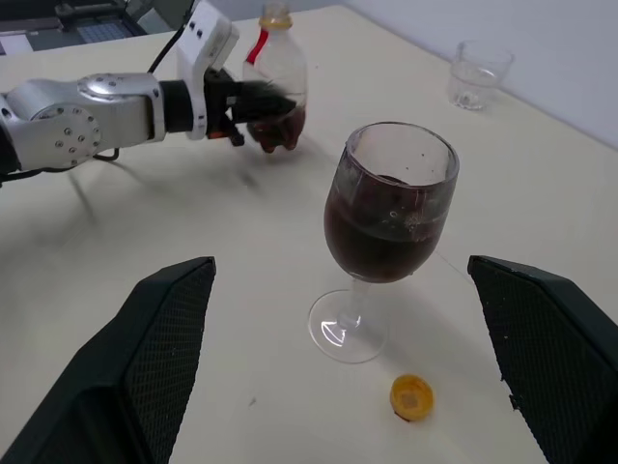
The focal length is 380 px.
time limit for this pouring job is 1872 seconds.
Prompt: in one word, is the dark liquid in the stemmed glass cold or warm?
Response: unknown

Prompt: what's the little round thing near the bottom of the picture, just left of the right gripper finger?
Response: it looks like a small yellow-orange bottle cap.

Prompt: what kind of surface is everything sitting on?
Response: it's all on a plain, pale table top.

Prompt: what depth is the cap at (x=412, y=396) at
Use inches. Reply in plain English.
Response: Depth: 10.7 inches.

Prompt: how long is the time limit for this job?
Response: 1872 seconds

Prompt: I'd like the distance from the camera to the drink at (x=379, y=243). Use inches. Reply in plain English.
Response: 7.7 inches, roughly.

